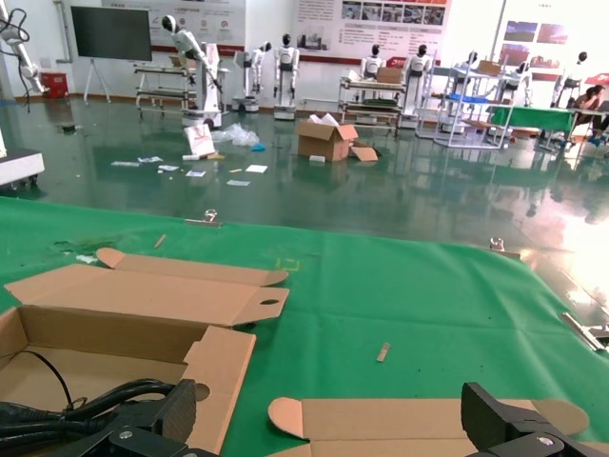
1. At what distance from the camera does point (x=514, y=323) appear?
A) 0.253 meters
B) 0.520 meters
B
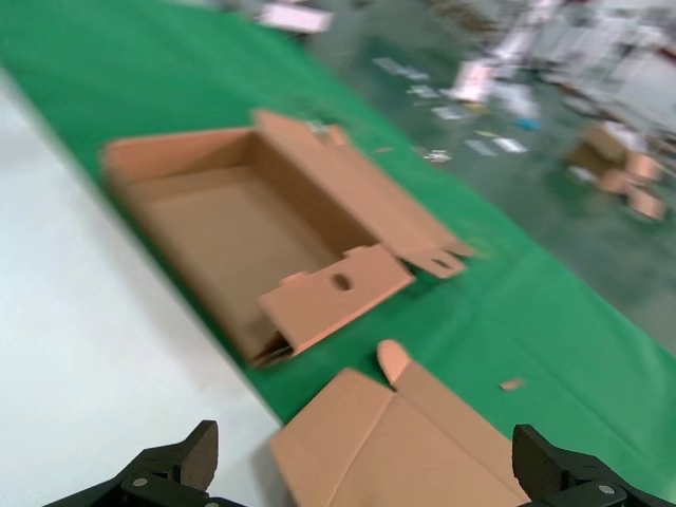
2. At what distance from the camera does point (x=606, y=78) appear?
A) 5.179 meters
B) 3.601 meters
A
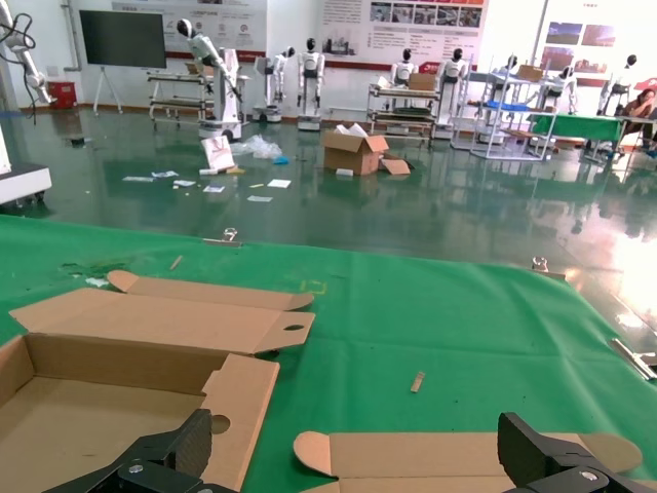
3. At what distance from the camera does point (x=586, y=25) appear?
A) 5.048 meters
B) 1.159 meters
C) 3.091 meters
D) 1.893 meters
A
